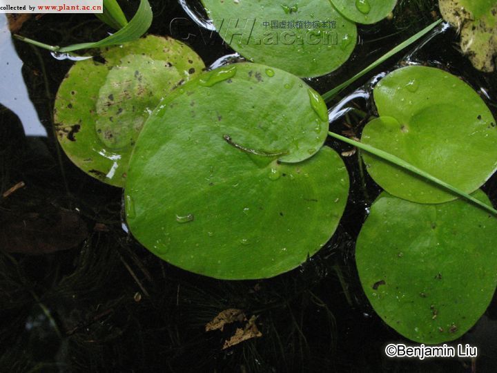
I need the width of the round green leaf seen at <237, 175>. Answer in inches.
2 in
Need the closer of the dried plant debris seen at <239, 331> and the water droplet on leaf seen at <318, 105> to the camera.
the water droplet on leaf
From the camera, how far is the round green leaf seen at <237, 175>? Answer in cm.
12 cm
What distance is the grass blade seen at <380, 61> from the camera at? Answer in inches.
5 in
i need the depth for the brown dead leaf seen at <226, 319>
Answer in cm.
14 cm
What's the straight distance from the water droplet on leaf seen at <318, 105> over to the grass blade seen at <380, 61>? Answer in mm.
22 mm
